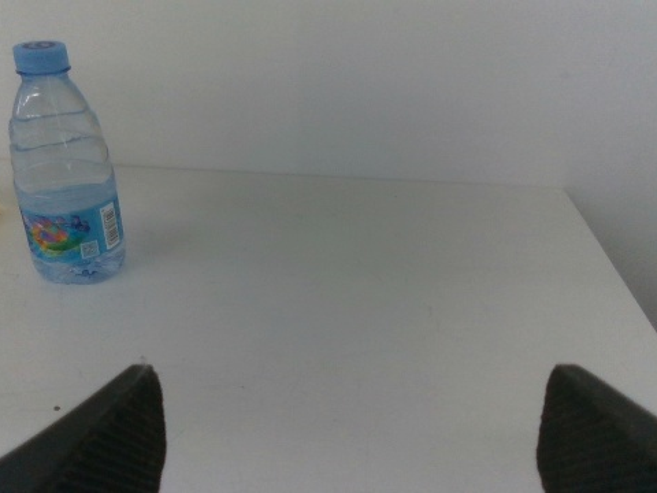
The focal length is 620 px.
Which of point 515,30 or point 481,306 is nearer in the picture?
point 481,306

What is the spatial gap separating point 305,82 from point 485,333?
0.303 meters

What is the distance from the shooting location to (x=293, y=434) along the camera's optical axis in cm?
32.6

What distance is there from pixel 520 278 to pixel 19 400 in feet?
1.155

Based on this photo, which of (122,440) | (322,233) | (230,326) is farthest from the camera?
(322,233)

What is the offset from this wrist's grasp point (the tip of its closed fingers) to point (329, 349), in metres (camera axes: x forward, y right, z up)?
(0.272, -0.004, -0.033)

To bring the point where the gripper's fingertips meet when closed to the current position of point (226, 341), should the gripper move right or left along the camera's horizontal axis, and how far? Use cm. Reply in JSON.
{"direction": "left", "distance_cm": 6.9}

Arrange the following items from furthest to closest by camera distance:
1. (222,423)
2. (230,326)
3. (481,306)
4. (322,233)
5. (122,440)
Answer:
(322,233), (481,306), (230,326), (222,423), (122,440)

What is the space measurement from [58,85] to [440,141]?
14.22 inches

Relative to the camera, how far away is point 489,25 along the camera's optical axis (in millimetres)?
560

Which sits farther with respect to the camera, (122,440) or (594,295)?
(594,295)

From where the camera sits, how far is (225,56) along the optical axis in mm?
579

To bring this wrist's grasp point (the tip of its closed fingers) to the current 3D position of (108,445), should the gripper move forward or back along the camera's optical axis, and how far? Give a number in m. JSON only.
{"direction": "back", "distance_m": 0.028}

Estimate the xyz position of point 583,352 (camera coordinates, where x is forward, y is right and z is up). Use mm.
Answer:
(399, 162, -67)

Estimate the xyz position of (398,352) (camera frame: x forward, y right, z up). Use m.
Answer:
(0.392, 0.045, -0.067)

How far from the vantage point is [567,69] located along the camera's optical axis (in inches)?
22.76

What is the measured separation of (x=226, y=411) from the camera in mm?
340

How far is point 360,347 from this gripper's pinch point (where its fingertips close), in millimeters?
278

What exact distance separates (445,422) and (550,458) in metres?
0.233

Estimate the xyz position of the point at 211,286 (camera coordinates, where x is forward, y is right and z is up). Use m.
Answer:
(0.449, -0.086, -0.030)

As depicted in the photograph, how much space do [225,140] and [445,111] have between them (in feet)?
0.717

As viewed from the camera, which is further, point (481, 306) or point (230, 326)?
point (481, 306)

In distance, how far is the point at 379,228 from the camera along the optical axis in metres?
0.544

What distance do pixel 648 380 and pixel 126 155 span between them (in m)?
0.504

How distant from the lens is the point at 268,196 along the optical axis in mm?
592

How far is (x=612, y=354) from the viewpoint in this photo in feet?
1.307

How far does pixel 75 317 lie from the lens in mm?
409
